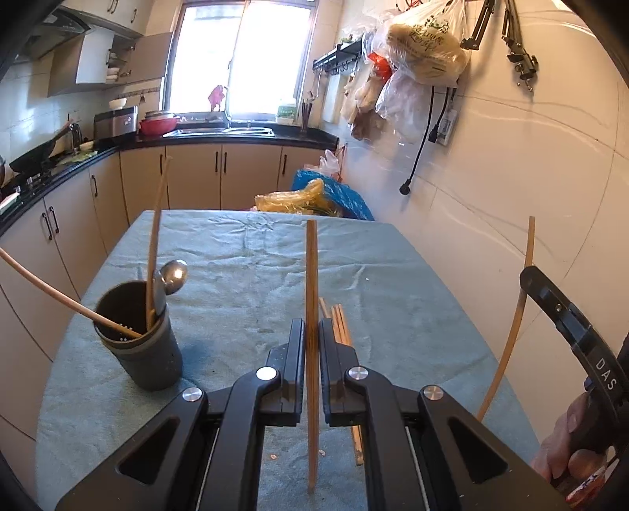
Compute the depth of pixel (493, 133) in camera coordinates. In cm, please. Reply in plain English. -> Roughly 39.0 cm from the viewpoint.
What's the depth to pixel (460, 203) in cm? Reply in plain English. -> 53.6 cm, roughly.
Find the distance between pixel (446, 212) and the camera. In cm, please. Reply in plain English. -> The camera is 59.3 cm from pixel (446, 212).
